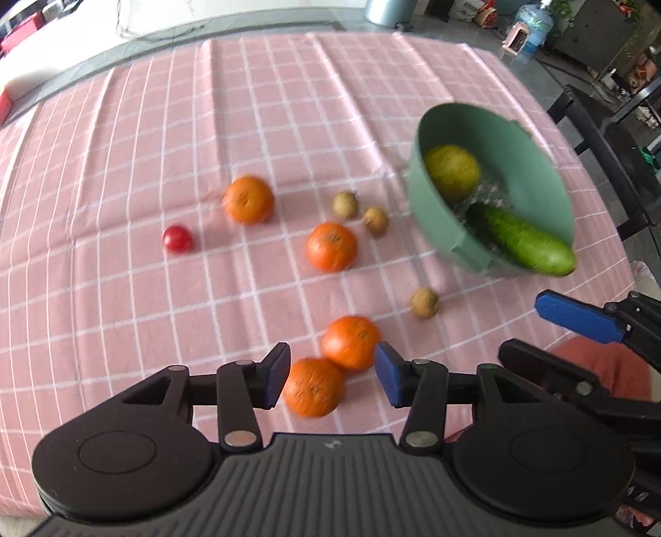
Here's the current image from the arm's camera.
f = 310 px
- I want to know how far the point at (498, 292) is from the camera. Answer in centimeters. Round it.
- From the lens, the point at (498, 292) is about 30 centimeters away.
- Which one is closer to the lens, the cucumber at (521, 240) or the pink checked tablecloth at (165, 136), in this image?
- Looking at the cucumber at (521, 240) and the pink checked tablecloth at (165, 136), the camera sits closer to the cucumber.
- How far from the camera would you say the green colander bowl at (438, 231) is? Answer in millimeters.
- The green colander bowl at (438, 231) has a depth from the camera of 240 millimeters.
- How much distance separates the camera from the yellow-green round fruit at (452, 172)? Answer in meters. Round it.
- Measured from the camera, the yellow-green round fruit at (452, 172) is 0.27 meters away.
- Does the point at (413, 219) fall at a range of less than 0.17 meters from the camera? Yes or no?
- No.
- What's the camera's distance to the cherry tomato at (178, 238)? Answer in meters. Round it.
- The distance from the camera to the cherry tomato at (178, 238) is 0.24 meters.
